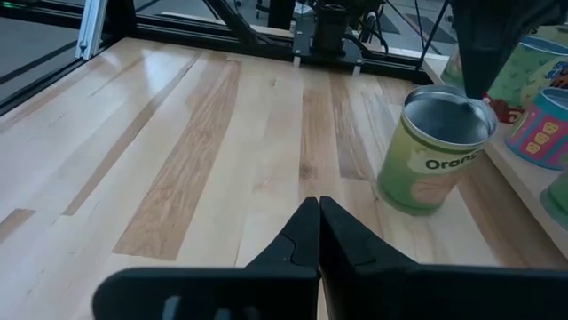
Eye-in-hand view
Question: how wide would u say the can at 446,127 is
A) 110mm B) 63mm
Answer: B

Question: Okay, and how long is the can at 446,127?
A) 69mm B) 114mm C) 42mm
Answer: B

